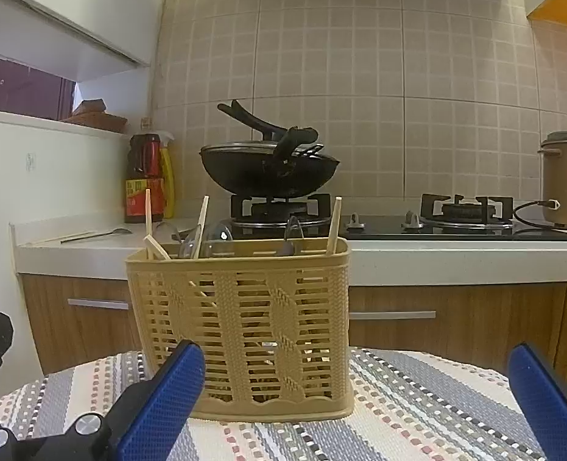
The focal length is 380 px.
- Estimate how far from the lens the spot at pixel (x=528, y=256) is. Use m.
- approx. 0.446 m
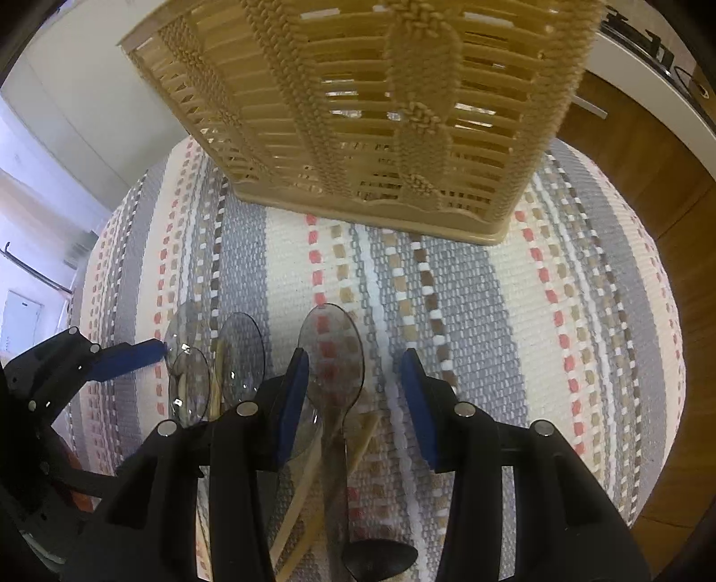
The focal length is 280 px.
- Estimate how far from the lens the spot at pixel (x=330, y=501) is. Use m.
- approx. 0.122 m
